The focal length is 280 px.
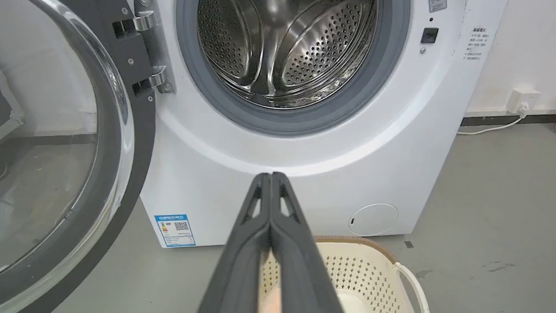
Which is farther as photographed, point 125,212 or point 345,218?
point 345,218

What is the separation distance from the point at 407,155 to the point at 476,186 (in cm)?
51.2

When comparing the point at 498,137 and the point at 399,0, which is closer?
the point at 399,0

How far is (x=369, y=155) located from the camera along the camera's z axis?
1.692 feet

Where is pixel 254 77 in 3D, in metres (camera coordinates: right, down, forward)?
(-0.073, -0.232, 0.818)

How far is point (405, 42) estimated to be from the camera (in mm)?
427

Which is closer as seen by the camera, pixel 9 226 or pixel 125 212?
pixel 9 226

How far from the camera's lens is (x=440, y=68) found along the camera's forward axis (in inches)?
17.29

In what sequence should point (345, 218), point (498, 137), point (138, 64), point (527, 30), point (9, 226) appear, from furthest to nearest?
point (498, 137) > point (527, 30) > point (345, 218) > point (138, 64) > point (9, 226)

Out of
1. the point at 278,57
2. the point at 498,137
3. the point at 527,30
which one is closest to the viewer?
the point at 278,57

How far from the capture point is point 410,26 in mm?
412

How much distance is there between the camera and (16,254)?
0.902 feet

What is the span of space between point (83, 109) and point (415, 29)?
456 mm

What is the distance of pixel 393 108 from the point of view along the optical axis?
0.484 metres

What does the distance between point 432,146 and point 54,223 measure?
0.594 metres

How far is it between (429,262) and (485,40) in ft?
1.609

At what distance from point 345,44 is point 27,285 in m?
0.803

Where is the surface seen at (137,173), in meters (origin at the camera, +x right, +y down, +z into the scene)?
(-0.203, 0.025, 0.394)

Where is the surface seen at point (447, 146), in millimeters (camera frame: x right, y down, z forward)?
(319, -18, 516)

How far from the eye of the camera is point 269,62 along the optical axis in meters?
0.795

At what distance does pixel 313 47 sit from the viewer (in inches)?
30.48

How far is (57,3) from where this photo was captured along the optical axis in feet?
0.684

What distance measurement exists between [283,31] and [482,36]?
0.477 meters
